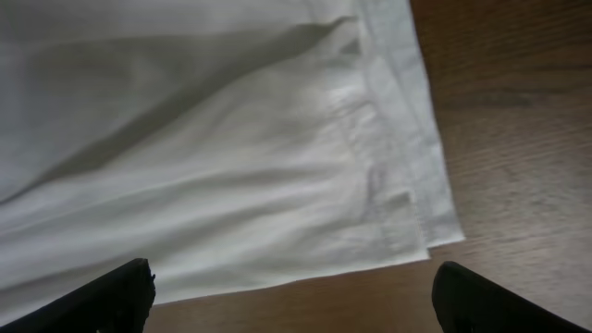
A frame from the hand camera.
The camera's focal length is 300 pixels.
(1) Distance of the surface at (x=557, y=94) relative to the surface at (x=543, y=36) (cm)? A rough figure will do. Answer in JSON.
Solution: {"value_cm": 3}
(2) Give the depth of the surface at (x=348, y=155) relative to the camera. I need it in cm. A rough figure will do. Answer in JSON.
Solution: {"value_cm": 17}
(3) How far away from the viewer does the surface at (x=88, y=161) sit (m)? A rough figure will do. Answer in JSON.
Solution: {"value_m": 0.20}
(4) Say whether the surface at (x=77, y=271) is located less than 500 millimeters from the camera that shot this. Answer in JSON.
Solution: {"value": true}
